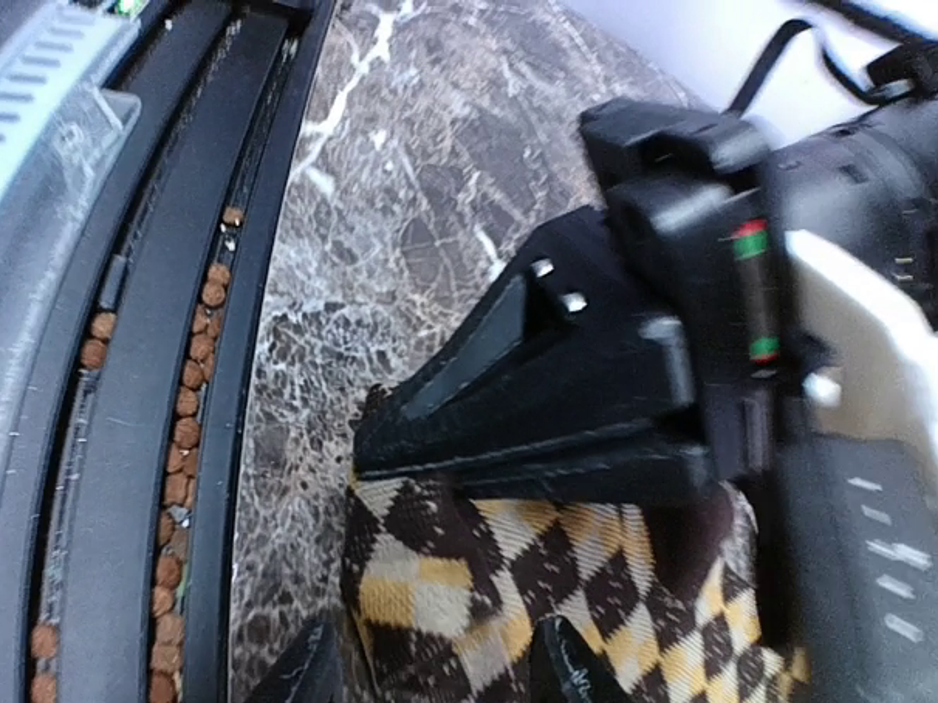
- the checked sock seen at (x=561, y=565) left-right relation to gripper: right
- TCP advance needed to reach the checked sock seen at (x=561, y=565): 2 inches
